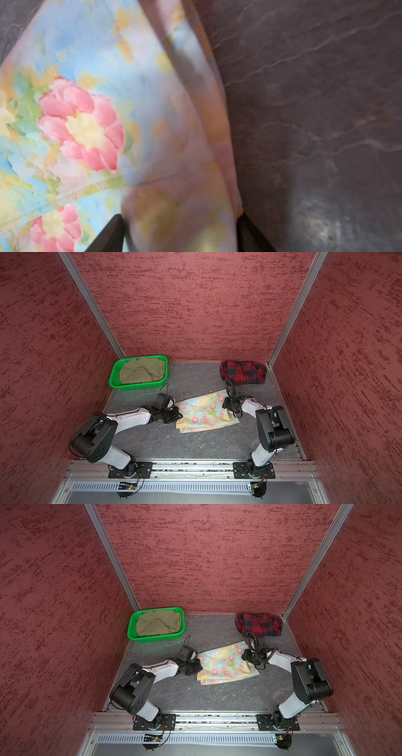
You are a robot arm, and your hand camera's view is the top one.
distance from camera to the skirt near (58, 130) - 0.092 metres.
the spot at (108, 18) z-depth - 0.072 metres.
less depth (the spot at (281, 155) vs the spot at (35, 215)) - The spot at (281, 155).
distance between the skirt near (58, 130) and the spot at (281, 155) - 0.115 metres.
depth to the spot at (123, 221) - 0.091 metres.
